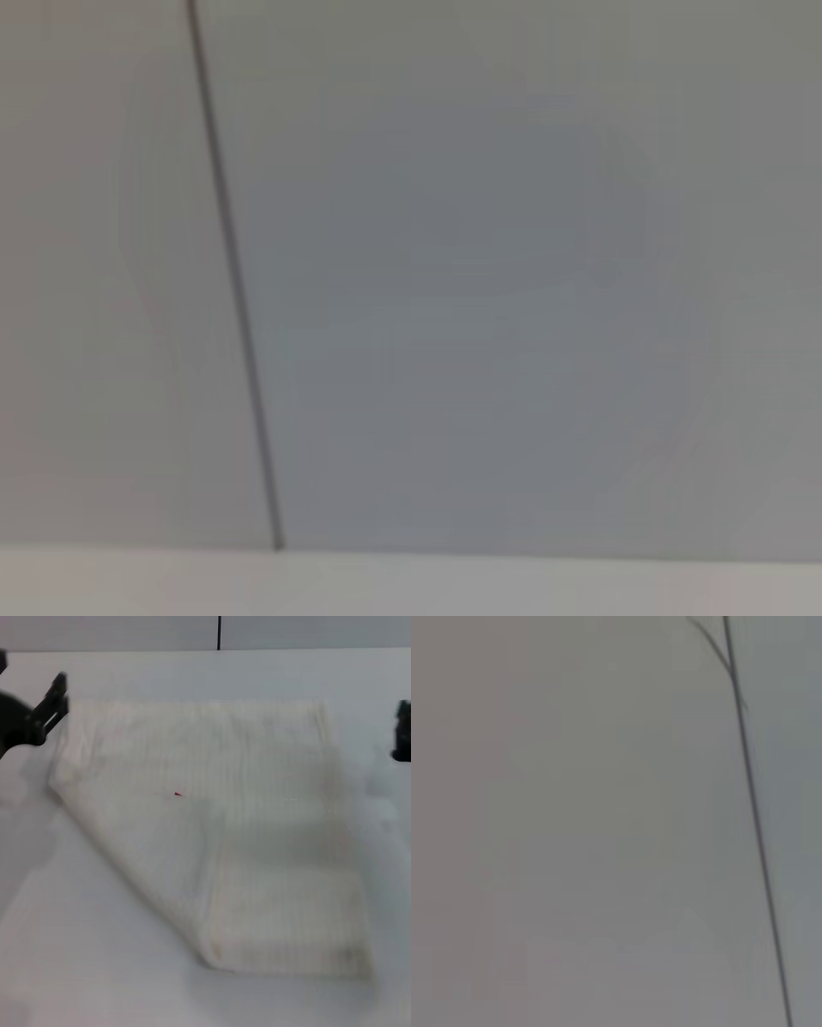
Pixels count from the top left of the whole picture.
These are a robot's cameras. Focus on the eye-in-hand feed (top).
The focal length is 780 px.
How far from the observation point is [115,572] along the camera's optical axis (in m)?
0.455

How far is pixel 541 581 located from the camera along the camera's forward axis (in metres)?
0.412

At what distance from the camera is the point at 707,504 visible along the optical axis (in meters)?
0.404

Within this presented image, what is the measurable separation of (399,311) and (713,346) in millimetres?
153

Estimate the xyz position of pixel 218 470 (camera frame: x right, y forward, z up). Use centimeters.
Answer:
(-11.5, 44.7, -9.2)

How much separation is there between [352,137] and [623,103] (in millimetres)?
123

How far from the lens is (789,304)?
1.182 ft

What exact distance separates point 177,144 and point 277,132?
0.051 m

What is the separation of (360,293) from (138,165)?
12.6 centimetres

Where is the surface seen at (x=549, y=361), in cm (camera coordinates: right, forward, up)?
(6.5, 38.9, -2.6)

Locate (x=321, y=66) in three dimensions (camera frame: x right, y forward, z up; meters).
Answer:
(-0.044, 0.354, 0.111)

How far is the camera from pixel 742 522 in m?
0.405

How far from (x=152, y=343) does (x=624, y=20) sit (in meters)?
0.284

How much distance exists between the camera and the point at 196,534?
466mm

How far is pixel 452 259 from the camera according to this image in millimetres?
377

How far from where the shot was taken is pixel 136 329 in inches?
16.53

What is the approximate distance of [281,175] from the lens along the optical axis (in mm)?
376

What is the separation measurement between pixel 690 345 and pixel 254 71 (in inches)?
9.53
